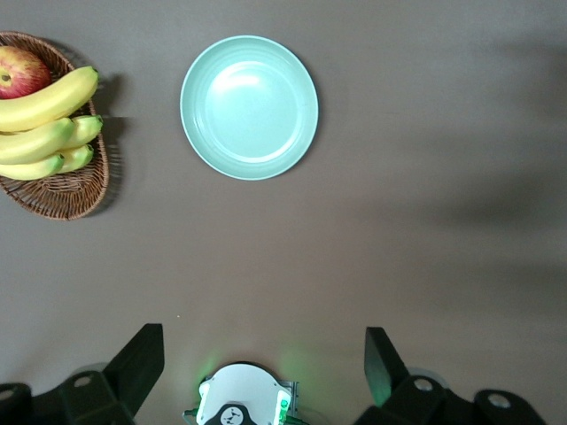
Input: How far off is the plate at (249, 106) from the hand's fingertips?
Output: I'd put it at 16.1 inches.
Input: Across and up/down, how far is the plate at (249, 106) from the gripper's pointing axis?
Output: The gripper should go 1.8 inches left and 7.6 inches up.
